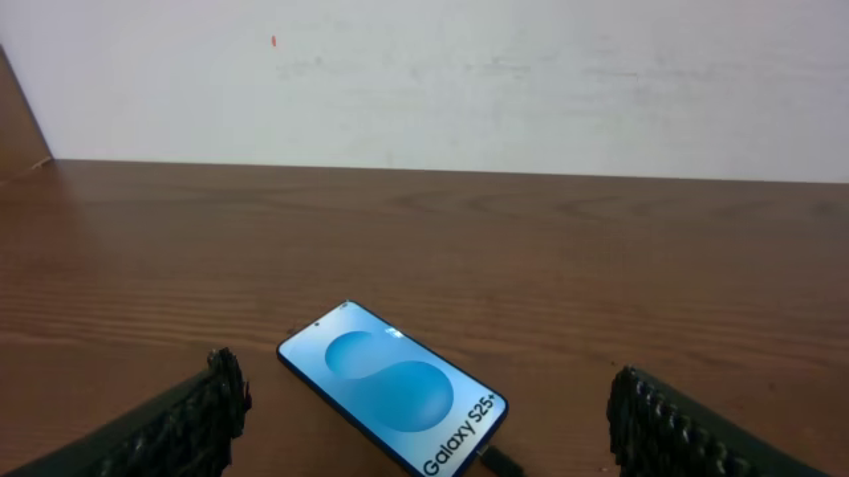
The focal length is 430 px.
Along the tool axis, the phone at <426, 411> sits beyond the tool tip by 12.4 cm.
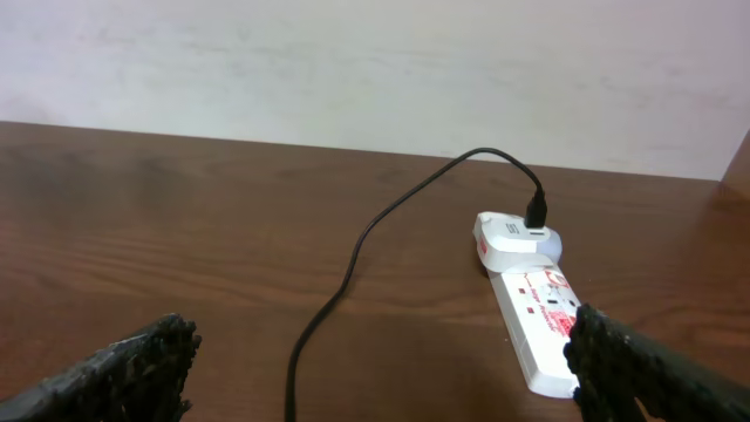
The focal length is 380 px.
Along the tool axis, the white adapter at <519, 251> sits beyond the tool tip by 20.9 cm.
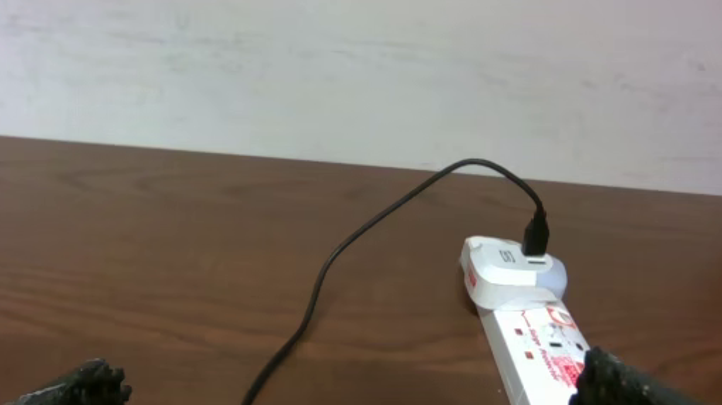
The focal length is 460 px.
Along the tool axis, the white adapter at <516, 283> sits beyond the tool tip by 20.9 cm.
